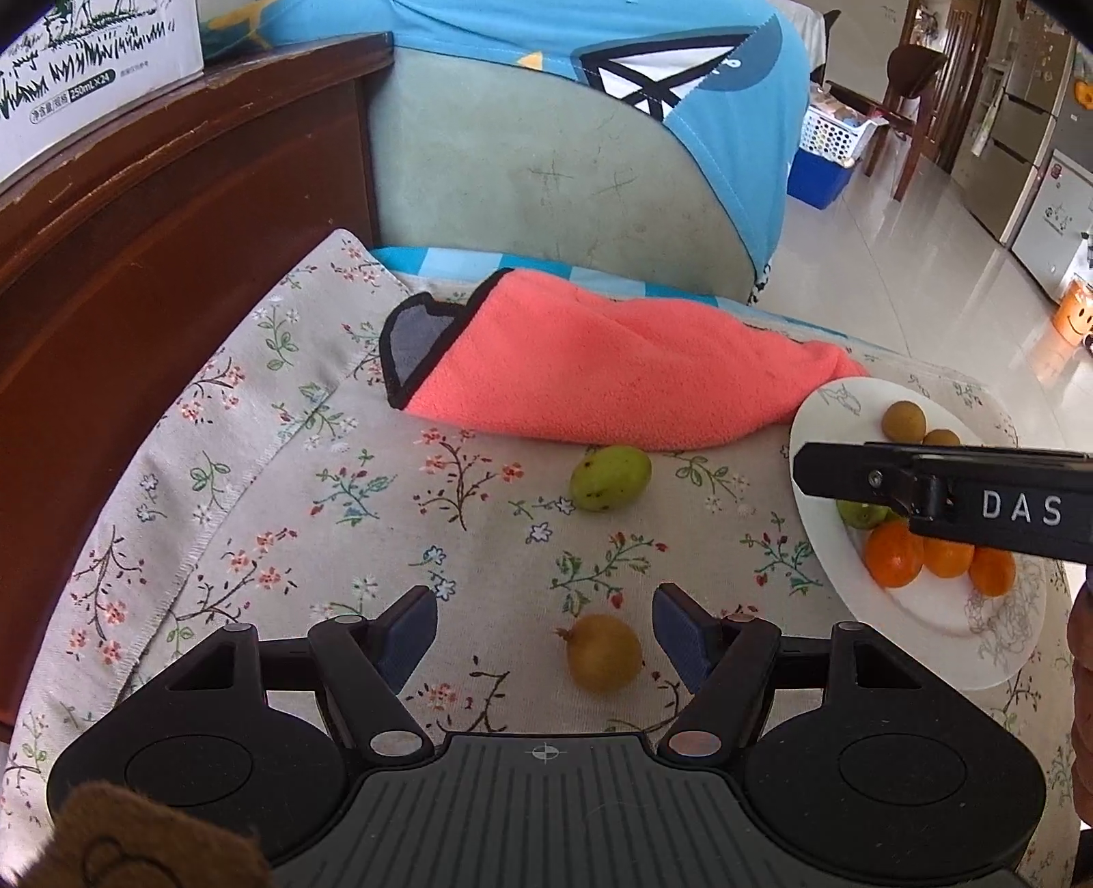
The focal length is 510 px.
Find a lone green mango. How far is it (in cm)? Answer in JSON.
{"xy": [610, 478], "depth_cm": 21.6}
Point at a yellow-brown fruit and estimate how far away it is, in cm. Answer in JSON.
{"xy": [603, 653], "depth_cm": 16.8}
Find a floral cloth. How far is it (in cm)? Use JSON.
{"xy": [286, 492], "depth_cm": 22.4}
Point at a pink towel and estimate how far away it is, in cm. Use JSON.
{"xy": [614, 369], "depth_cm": 25.2}
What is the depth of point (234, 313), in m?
0.25
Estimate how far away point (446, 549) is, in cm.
21.1
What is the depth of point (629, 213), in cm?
33.3
